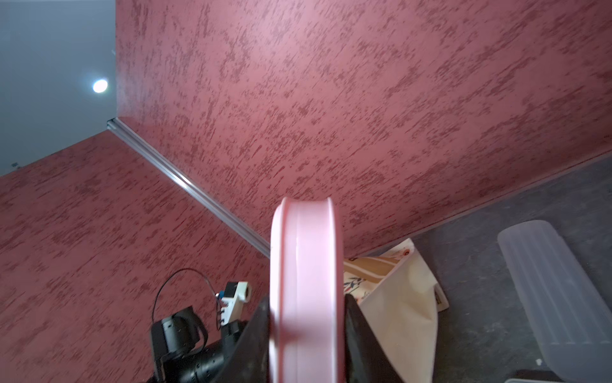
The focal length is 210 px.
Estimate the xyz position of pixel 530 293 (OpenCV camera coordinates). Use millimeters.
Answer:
(335, 145, 313)

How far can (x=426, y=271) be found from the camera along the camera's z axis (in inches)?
17.59

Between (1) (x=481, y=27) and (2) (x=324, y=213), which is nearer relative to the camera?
(2) (x=324, y=213)

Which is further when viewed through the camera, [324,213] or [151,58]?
[151,58]

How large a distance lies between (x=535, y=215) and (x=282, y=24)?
22.93 inches

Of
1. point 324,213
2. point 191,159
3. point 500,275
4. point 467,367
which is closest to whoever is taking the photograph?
point 324,213

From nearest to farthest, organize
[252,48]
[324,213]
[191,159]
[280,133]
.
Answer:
[324,213] < [252,48] < [280,133] < [191,159]

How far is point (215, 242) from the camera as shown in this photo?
2.702 feet

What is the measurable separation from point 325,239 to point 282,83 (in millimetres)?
482

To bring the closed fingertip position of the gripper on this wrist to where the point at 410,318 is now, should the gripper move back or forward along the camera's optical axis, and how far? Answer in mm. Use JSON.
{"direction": "forward", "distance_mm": 266}

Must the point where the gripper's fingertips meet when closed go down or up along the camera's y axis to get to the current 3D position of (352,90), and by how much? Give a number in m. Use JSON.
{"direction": "up", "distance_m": 0.241}

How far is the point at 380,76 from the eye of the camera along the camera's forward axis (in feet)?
1.391

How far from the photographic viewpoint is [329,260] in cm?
7.7

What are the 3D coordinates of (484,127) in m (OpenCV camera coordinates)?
(0.355, -0.109, 0.416)

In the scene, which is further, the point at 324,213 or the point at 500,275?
the point at 500,275

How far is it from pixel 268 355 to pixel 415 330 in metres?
0.362

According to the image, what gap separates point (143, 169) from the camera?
0.792m

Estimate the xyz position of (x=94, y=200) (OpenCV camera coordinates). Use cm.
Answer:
(-64.5, 4.0, 66.3)

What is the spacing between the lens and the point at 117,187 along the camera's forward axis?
2.349ft

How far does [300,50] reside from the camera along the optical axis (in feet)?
1.452

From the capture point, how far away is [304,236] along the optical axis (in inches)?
3.17

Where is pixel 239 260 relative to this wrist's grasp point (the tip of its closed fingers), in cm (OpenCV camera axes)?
(-24.7, 22.0, 75.3)

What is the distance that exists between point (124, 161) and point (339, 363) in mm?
956

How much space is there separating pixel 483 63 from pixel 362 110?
210 mm

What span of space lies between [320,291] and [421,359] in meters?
0.333

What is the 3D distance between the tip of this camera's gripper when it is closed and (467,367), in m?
0.405

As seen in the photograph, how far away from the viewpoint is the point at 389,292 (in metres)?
0.346
